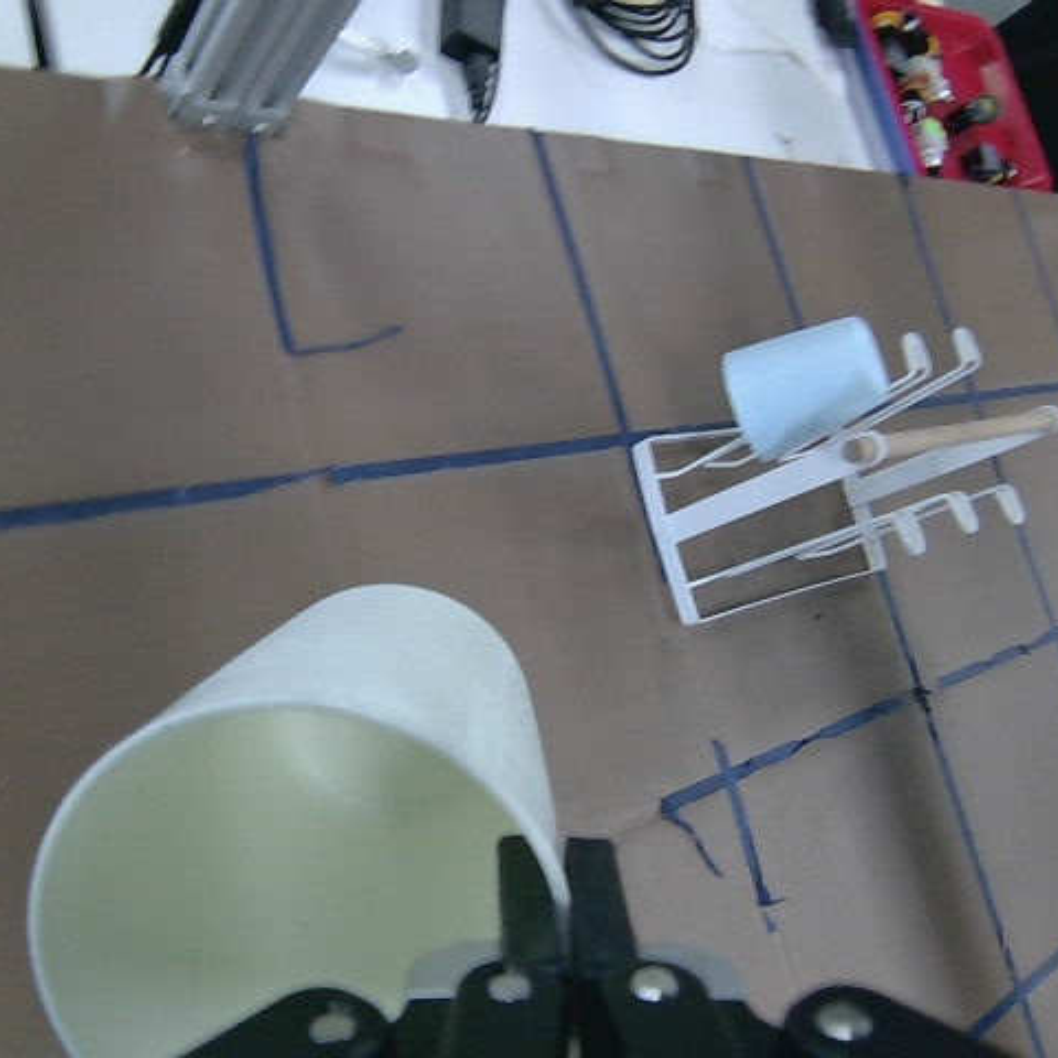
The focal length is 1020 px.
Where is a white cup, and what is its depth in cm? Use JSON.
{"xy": [801, 384], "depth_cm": 62.5}
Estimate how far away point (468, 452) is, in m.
0.64
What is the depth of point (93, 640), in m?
0.48
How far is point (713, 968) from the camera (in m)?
0.12
